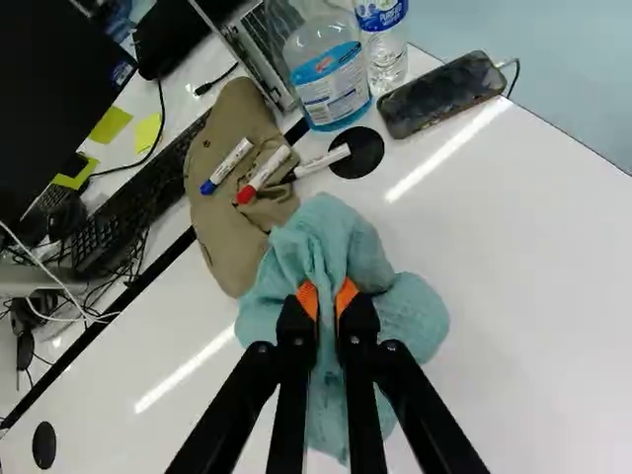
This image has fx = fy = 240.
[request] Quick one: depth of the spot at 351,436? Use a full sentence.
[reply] From the look of it, the spot at 351,436 is 3.4 inches from the camera.
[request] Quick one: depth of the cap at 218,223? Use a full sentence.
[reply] From the look of it, the cap at 218,223 is 15.5 inches from the camera.
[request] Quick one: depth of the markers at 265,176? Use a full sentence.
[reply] From the look of it, the markers at 265,176 are 13.9 inches from the camera.
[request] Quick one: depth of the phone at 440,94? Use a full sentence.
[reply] From the look of it, the phone at 440,94 is 13.1 inches from the camera.
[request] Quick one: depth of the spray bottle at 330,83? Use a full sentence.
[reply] From the look of it, the spray bottle at 330,83 is 12.1 inches from the camera.
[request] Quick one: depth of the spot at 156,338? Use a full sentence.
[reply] From the look of it, the spot at 156,338 is 16.2 inches from the camera.
